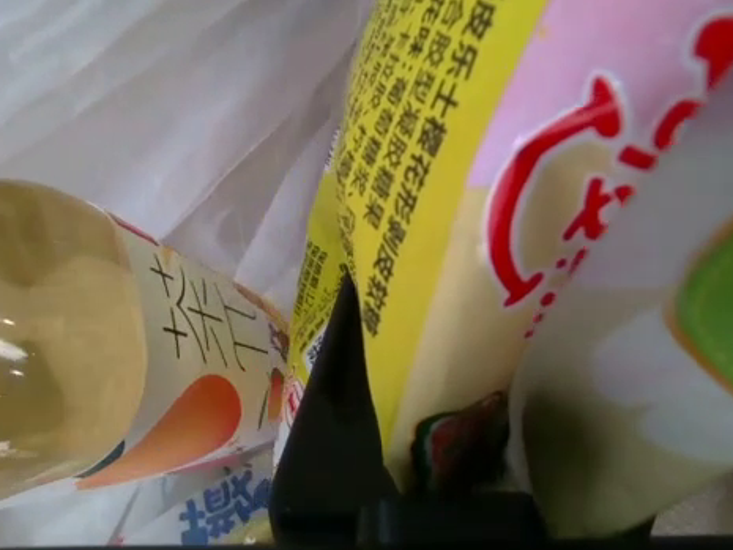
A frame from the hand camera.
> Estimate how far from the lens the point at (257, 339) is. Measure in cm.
Around 14.9 centimeters.
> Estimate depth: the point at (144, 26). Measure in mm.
Around 183 millimeters.
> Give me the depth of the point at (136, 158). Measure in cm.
Around 21.4 centimeters.
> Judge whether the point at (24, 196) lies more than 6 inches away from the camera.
No.
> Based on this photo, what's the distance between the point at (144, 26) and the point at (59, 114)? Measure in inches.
Around 1.9 inches.
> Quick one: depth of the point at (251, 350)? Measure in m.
Around 0.143 meters.
